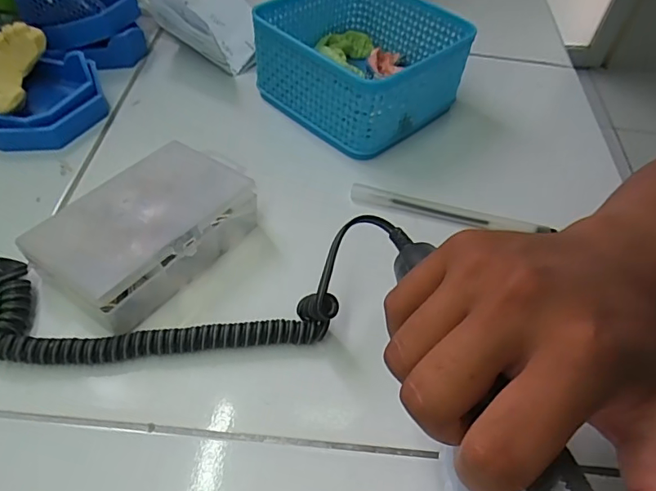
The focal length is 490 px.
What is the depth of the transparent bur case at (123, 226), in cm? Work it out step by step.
Edges: (63, 294), (223, 162)
Real size ~ 12.3 cm
Size in pixels = sqrt((223 - 63)**2 + (294 - 162)**2) = 207 px
Depth = focal length * real size / size in pixels = 490 * 12.3 / 207 = 29.1 cm
